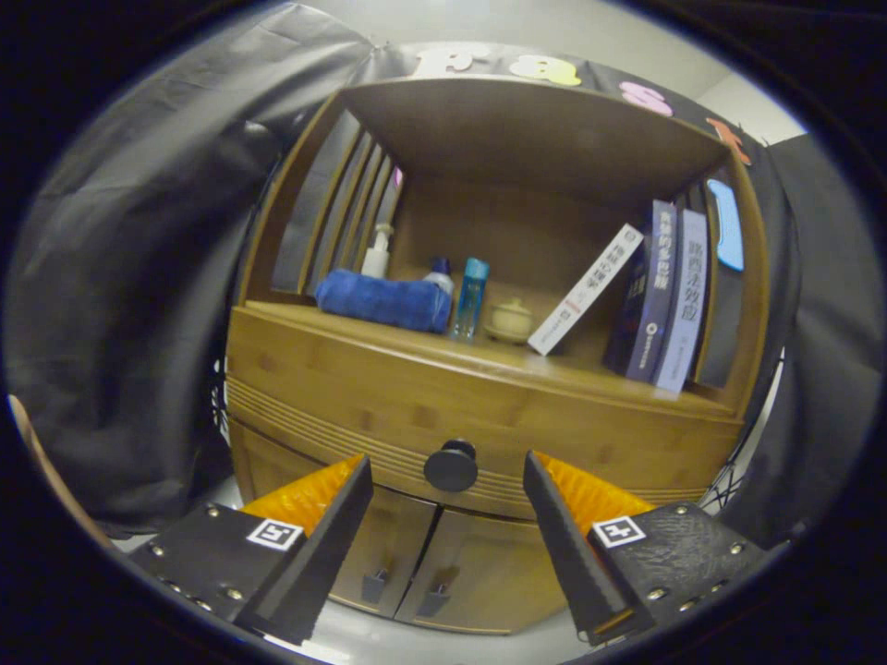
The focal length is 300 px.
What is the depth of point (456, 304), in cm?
56.1
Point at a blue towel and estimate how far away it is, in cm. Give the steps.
Position in the image: (397, 303)
Opposite edges: (316, 291), (449, 309)
Span in the image = sqrt((449 - 316)^2 + (309 - 291)^2) = 134 px
Real span: about 16.7 cm
Depth = focal length * real span / span in the image = 300 * 16.7 / 134 = 37.4 cm
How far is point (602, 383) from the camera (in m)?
0.258
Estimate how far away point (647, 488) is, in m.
0.221
